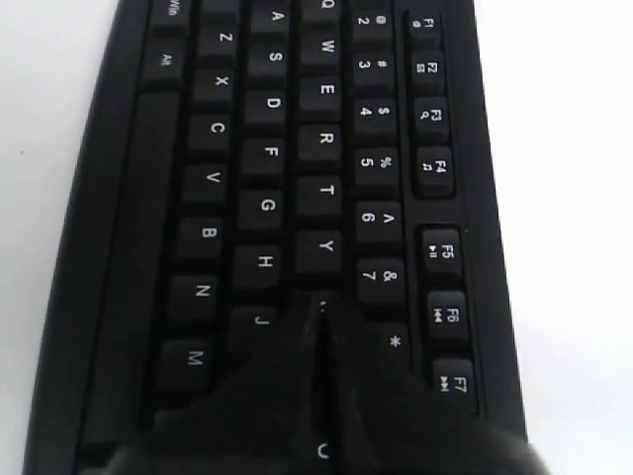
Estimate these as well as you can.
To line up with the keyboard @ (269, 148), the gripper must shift left.
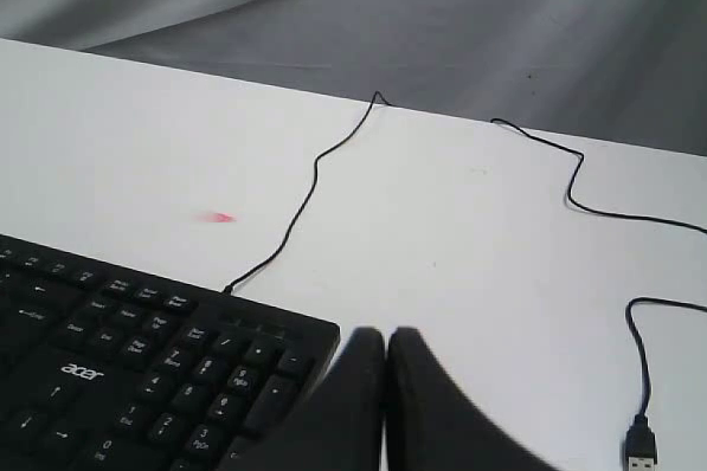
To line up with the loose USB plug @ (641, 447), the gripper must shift right.
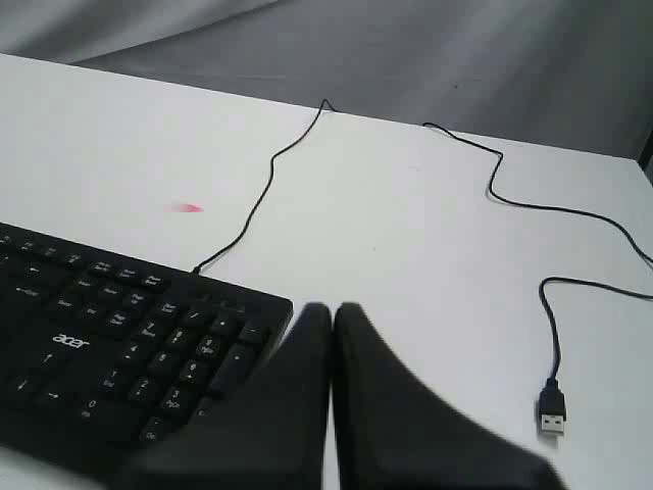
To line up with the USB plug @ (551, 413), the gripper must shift right.
